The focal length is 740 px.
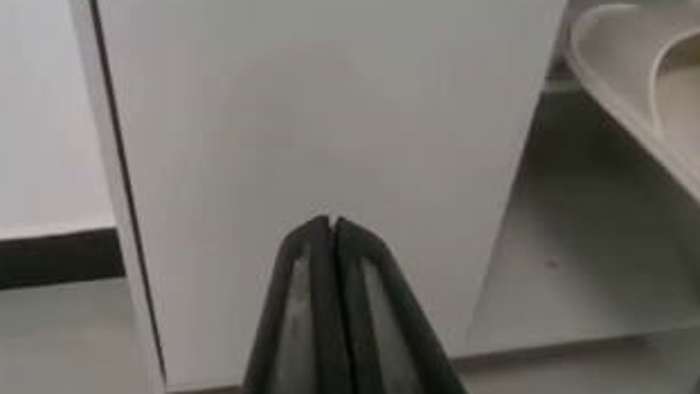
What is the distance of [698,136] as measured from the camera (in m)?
0.404

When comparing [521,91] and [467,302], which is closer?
[521,91]

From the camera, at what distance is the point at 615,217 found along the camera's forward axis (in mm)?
696

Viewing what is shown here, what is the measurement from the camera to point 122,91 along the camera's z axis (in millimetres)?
360

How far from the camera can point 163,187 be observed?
403 mm

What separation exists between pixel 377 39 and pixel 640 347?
52.1 centimetres

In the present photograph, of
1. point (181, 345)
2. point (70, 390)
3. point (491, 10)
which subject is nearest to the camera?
point (491, 10)

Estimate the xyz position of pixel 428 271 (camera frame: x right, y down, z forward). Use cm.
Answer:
(5.2, 5.1, 50.6)

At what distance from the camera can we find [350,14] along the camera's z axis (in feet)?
1.210

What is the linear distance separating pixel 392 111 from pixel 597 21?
0.154 metres

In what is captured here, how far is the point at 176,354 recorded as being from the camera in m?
0.496

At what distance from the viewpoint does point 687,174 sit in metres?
0.389

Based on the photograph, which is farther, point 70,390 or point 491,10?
point 70,390

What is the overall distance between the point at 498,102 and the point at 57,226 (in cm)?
47.4

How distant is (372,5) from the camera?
36.9 centimetres

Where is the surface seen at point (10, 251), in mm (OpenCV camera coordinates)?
(-343, 53, 702)

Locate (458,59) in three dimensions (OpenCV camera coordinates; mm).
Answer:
(55, -71, 402)

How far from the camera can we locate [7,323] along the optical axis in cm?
70.2

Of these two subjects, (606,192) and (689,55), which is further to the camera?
(606,192)

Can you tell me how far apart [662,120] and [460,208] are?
0.125 m

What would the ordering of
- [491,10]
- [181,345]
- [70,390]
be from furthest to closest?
[70,390]
[181,345]
[491,10]

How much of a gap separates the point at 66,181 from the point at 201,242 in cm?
30.7

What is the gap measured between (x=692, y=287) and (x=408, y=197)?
1.060 feet
